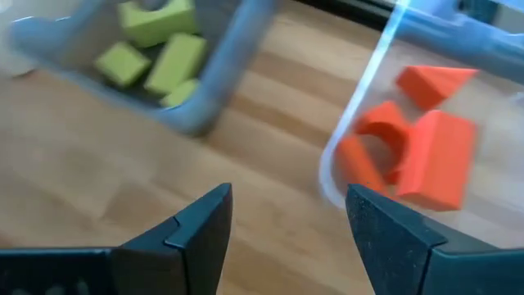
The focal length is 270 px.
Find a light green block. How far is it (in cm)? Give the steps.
Pixel: (150, 25)
Opposite edges: (122, 26), (194, 14)
Apparent span = sqrt((194 - 122)^2 + (26 - 14)^2) = 73 px
True span: about 6.4 cm
Distance from the camera = focal length * true span / apparent span = 270 * 6.4 / 73 = 23.7 cm
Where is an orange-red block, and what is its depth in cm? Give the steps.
Pixel: (435, 168)
Opposite edges: (427, 207), (449, 114)
Apparent span = sqrt((449 - 427)^2 + (207 - 114)^2) = 96 px
True span: about 6.4 cm
Distance from the camera = focal length * true span / apparent span = 270 * 6.4 / 96 = 18.0 cm
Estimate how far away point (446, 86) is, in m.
0.217
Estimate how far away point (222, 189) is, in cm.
9.8
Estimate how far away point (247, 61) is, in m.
0.260
